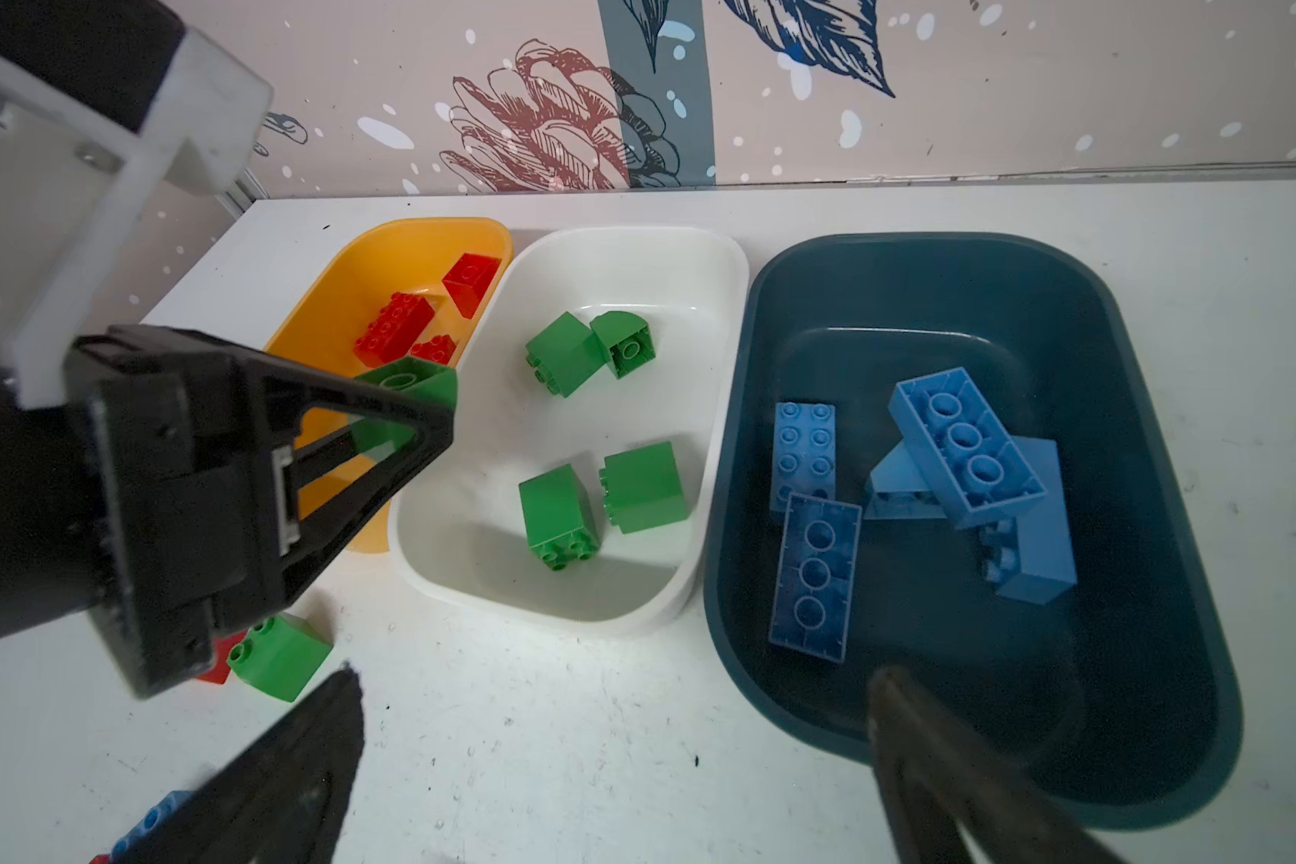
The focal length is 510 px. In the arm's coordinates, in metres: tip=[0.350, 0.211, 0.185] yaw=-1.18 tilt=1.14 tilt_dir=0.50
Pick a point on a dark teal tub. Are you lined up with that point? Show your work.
Dark teal tub: pixel (915, 241)
Going straight down, the gripper lands at: (706, 769)
Error right in the picture: about 0.147 m
Error up in the picture: about 0.218 m
Picture right, in the arm's axes = (cos(yaw), sin(yaw)) = (cos(-1.18), sin(-1.18)) = (0.381, -0.925)
Picture up, in the arm's axes = (-sin(yaw), cos(yaw)) = (0.925, 0.381)
Move = error right * picture right + error up * picture up = 0.147 * (0.381, -0.925) + 0.218 * (0.925, 0.381) = (0.258, -0.053) m
Goal = tip + move = (0.350, 0.211) + (0.258, -0.053) = (0.608, 0.158) m
Length of the move = sqrt(0.258^2 + (-0.053)^2) = 0.263 m
Lined up (within 0.02 m)? 0.263 >= 0.02, so no
